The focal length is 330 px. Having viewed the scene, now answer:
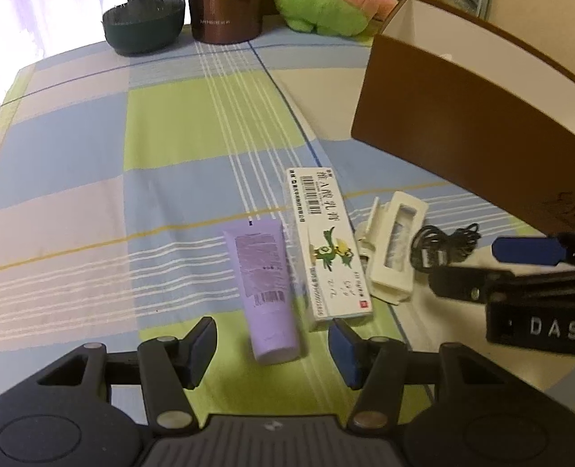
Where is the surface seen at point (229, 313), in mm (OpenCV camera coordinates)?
(-39, 53, 216)

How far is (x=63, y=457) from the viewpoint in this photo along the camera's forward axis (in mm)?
39

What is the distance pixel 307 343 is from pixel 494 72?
1.501ft

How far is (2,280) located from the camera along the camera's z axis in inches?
7.91

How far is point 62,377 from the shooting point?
2.77 inches

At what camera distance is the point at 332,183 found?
258mm

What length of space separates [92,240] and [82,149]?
11.8cm

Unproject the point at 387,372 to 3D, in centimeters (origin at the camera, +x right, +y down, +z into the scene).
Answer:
(2.7, 3.6, 8.0)

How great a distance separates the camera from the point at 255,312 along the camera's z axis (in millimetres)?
194

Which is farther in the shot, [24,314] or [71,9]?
[71,9]

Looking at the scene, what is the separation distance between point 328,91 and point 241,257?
0.24 meters

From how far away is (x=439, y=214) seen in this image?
11.09 inches

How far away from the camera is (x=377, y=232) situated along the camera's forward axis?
0.23 m

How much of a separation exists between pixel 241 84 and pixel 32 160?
253 millimetres

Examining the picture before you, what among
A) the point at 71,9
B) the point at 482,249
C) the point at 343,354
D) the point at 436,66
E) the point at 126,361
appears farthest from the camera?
the point at 71,9

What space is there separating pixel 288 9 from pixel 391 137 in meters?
0.29

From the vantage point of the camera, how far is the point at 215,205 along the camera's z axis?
26.3cm

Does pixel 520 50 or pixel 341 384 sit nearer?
pixel 341 384

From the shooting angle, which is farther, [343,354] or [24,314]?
[24,314]

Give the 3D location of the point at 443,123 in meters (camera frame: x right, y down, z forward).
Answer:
(0.137, -0.097, 0.259)

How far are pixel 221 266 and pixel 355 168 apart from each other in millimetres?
153

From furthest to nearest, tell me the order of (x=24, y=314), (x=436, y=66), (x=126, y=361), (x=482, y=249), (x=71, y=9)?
1. (x=71, y=9)
2. (x=482, y=249)
3. (x=436, y=66)
4. (x=24, y=314)
5. (x=126, y=361)

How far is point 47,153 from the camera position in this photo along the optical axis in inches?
11.00
